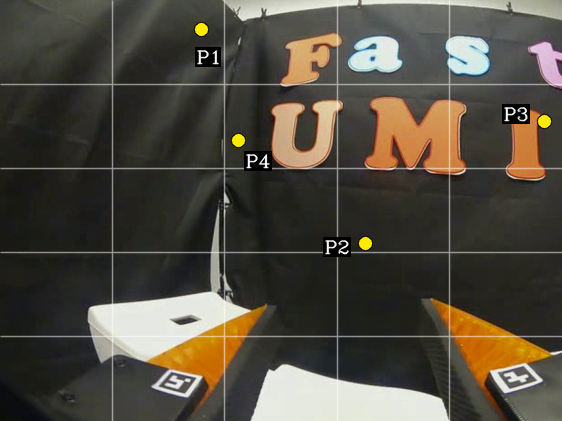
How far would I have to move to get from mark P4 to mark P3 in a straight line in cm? 143.5 cm
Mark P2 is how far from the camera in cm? 115.4 cm
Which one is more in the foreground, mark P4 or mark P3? Mark P3
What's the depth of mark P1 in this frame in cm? 123.0 cm
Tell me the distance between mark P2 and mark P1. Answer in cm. 142.1 cm
